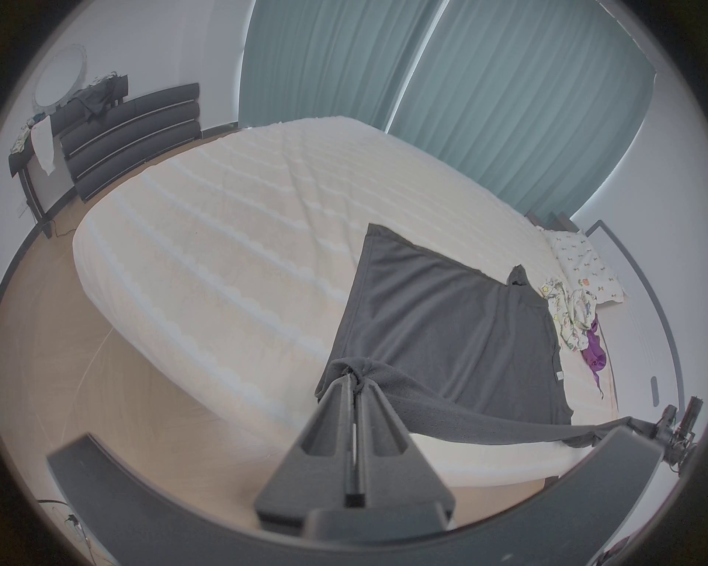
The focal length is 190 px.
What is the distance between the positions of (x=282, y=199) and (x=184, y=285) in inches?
8.87

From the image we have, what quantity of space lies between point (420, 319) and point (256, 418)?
23.5 cm

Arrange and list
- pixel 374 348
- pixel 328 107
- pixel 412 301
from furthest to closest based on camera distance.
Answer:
pixel 328 107 → pixel 412 301 → pixel 374 348

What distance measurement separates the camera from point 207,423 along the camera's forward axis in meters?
0.392

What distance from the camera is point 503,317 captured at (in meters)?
0.326

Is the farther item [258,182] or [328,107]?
[328,107]

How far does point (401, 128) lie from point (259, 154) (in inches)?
51.81

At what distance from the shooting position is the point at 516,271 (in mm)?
456

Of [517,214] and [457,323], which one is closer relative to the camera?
[457,323]

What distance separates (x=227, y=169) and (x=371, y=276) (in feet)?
1.311

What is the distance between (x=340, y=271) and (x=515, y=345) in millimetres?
364

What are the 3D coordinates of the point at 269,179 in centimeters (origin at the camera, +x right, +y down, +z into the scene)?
(-17.8, -22.0, 35.8)

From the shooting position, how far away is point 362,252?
30.3 cm

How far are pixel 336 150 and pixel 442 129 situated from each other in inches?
44.84

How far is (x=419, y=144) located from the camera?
1247mm

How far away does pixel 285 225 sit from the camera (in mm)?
295

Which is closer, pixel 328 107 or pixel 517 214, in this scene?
pixel 517 214

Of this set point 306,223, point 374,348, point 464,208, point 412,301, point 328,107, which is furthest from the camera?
point 328,107

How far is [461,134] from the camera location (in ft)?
3.537

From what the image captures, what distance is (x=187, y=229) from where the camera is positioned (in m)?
0.231

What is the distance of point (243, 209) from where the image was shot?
0.942 feet

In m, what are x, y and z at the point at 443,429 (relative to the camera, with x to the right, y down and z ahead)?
(0.102, 0.167, 0.172)

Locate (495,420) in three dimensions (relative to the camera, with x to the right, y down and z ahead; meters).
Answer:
(0.191, 0.185, 0.184)
